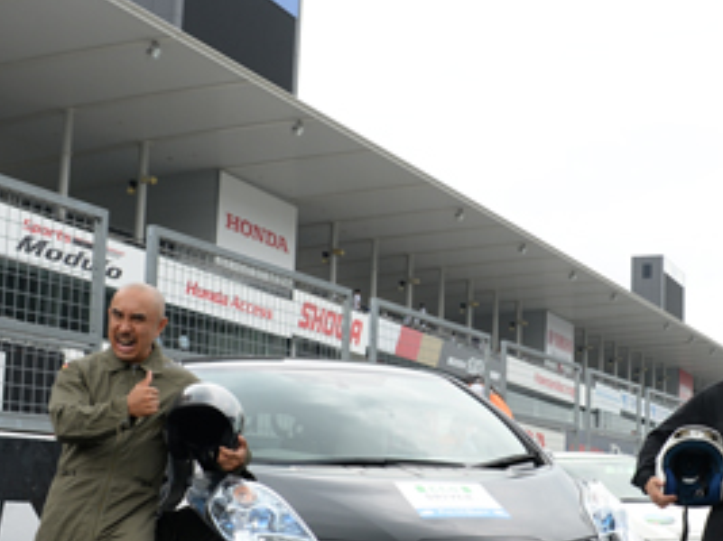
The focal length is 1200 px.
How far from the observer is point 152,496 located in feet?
13.1

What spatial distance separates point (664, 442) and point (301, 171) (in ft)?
63.3

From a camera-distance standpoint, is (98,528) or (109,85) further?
(109,85)

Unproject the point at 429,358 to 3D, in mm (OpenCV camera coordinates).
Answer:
(740, 954, 12991)

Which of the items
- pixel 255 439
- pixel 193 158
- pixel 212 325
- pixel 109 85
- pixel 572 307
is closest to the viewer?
pixel 255 439

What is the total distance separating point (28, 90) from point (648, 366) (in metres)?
35.2

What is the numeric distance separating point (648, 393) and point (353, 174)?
23.7 ft

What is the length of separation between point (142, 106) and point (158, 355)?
16.2m

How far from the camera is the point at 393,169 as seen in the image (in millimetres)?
22927

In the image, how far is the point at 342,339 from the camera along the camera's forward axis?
10.8 m

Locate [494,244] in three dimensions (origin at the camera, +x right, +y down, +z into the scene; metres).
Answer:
(3.17, -0.61, 28.50)

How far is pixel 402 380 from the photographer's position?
501cm

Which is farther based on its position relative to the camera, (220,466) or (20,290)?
(20,290)

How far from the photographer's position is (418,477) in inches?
159

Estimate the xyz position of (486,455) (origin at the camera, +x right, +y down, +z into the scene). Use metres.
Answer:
(0.47, 0.70, 4.48)

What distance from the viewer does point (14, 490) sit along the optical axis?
21.2 ft

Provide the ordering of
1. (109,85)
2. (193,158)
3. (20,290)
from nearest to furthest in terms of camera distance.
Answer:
(20,290) < (109,85) < (193,158)

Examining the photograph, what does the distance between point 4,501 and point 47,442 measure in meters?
0.43

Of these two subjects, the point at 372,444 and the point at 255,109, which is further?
the point at 255,109

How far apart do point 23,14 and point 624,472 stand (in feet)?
35.7

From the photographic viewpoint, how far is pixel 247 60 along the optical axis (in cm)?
2716

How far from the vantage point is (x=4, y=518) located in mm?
6406

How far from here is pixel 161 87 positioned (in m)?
19.1
